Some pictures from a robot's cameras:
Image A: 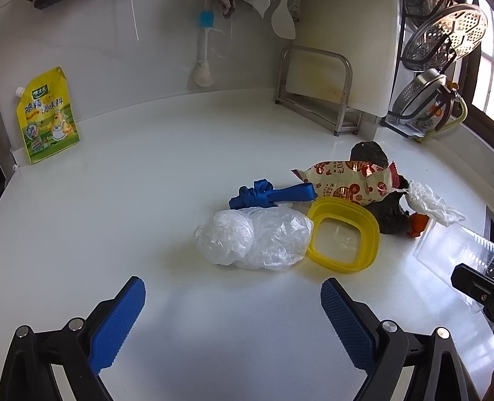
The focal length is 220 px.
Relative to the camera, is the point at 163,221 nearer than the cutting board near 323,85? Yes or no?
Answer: yes
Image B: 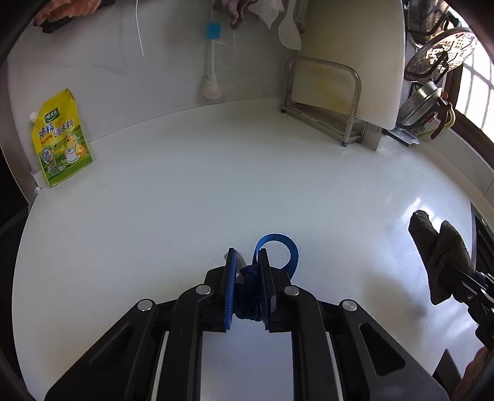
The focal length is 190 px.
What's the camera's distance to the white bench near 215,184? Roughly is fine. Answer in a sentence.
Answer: The camera is separated from the white bench near 215,184 by 24 centimeters.
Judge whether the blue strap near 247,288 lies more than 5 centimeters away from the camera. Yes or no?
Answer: yes
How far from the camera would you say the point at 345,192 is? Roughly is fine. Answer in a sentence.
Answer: The distance between the lens and the point at 345,192 is 24 centimeters.
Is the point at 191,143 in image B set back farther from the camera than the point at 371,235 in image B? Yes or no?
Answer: yes
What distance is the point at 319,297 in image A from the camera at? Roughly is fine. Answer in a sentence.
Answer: The distance from the camera to the point at 319,297 in image A is 16 centimeters.
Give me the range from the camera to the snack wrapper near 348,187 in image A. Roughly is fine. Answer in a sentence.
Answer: The distance from the camera to the snack wrapper near 348,187 in image A is 20 centimeters.
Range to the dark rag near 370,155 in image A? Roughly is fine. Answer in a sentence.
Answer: Seen from the camera, the dark rag near 370,155 in image A lies at a depth of 21 centimeters.
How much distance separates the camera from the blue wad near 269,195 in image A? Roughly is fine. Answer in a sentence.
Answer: The depth of the blue wad near 269,195 in image A is 20 centimeters.
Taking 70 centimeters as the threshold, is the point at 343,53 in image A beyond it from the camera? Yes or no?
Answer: no
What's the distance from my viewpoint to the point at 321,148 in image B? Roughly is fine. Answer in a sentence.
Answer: The camera sees the point at 321,148 in image B at a depth of 33 centimeters.
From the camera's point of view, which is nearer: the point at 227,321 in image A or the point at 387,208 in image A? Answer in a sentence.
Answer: Between the point at 227,321 in image A and the point at 387,208 in image A, the lens is nearest to the point at 227,321 in image A.
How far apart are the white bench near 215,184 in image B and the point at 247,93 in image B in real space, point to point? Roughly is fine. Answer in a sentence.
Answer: Taking depth into account, the white bench near 215,184 in image B and the point at 247,93 in image B are 30 centimeters apart.
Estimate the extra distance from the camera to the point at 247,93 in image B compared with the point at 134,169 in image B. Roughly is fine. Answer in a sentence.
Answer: Subtracting the depth of the point at 134,169 in image B from that of the point at 247,93 in image B gives 14 centimeters.
